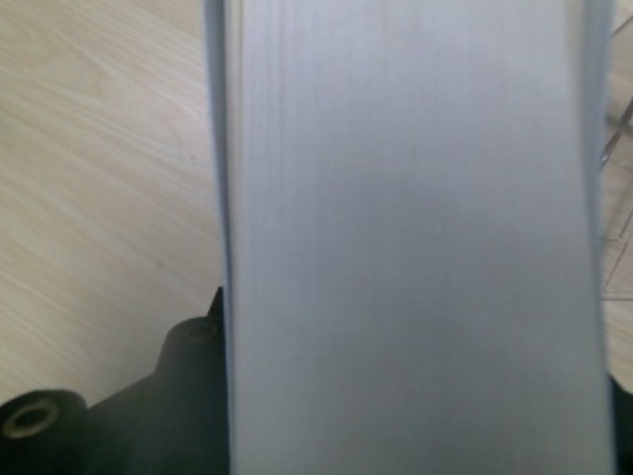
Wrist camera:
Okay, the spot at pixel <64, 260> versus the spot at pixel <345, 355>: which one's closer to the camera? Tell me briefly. Going with the spot at pixel <345, 355>.
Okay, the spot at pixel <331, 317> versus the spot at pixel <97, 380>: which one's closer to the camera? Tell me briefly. Going with the spot at pixel <331, 317>.
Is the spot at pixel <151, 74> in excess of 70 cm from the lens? no
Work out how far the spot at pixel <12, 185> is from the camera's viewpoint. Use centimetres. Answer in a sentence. It's roughly 33.7 cm from the lens.
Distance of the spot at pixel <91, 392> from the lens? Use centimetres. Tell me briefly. Roughly 31.4 cm from the viewpoint.
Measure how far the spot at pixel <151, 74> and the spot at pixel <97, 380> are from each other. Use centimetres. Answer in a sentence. The distance is about 24.1 cm.
